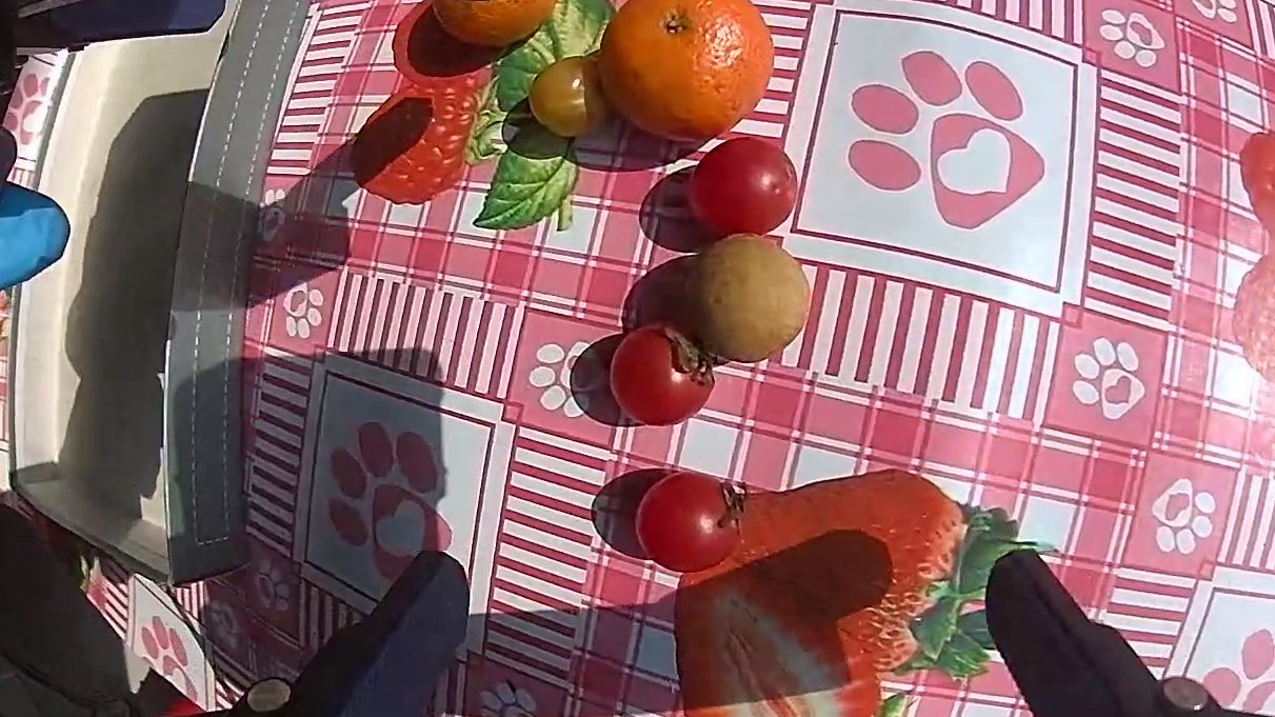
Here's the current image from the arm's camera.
Say the depth of the mandarin at (685, 50). (in mm)
121 mm.
What's the distance to the red cherry tomato at (662, 377) from the camera position in mm?
132 mm.
The red cherry tomato at (662, 377) — how wide is it in reality in mm?
21 mm.
